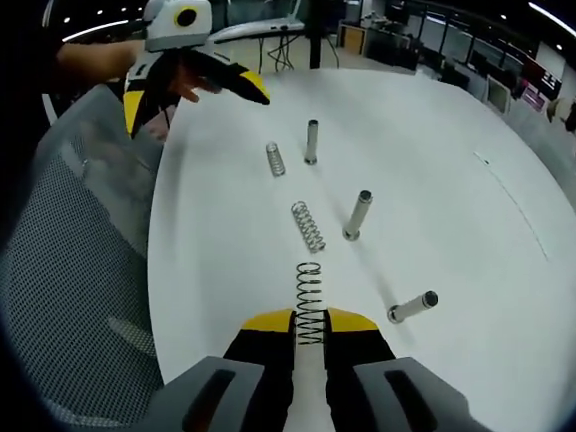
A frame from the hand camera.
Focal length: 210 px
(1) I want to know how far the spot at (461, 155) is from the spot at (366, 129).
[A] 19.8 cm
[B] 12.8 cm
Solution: [A]
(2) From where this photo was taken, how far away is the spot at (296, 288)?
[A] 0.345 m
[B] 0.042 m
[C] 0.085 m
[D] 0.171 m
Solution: [D]
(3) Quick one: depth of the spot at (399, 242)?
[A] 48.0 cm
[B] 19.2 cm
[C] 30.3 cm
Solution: [B]
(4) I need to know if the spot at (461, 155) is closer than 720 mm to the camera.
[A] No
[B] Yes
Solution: [B]
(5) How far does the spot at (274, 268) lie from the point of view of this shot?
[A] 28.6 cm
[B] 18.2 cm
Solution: [B]
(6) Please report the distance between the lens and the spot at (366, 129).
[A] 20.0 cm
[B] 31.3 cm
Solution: [B]
